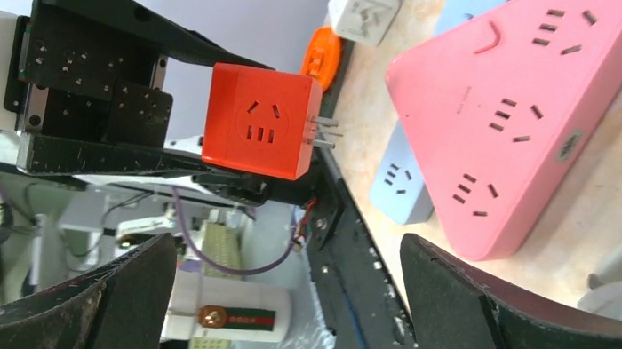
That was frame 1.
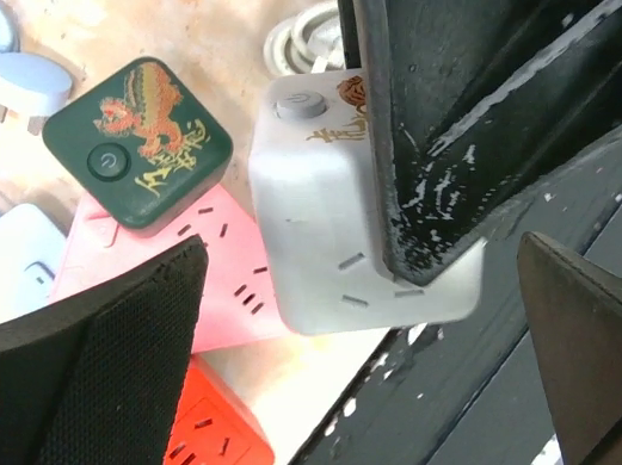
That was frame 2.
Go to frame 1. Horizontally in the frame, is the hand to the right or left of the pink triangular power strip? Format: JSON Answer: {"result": "left"}
